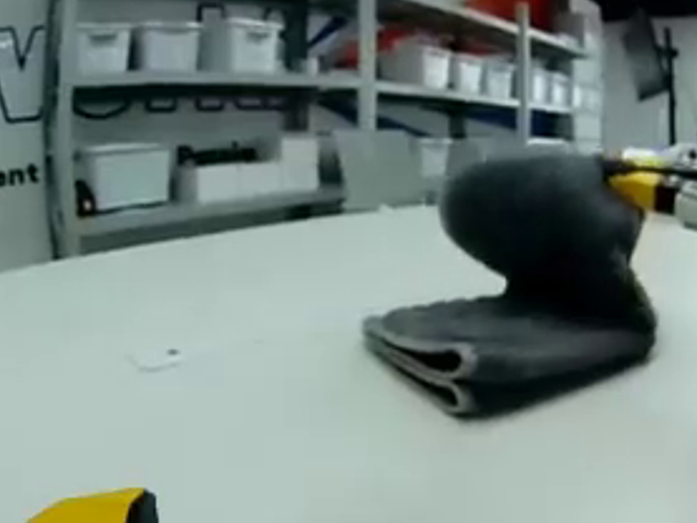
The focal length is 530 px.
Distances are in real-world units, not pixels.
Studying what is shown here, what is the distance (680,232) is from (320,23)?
2.796 m

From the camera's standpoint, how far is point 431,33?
147.37 inches

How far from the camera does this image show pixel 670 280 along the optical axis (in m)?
0.567

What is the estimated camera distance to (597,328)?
1.175ft

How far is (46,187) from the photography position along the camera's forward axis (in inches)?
89.45

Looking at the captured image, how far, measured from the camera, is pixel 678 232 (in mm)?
915

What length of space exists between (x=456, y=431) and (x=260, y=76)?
2228 millimetres

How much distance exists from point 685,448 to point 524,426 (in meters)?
0.095

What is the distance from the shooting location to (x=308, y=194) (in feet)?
8.371

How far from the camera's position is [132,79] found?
6.470ft

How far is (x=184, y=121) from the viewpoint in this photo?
8.902 ft

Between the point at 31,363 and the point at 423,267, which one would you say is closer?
the point at 31,363

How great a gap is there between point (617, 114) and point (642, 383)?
589.1cm

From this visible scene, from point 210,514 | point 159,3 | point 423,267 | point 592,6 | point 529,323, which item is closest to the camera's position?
point 210,514

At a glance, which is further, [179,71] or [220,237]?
[179,71]

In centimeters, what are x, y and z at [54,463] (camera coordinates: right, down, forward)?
(-17.3, 11.2, 25.7)

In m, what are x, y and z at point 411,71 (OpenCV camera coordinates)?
(0.353, -1.144, 3.063)
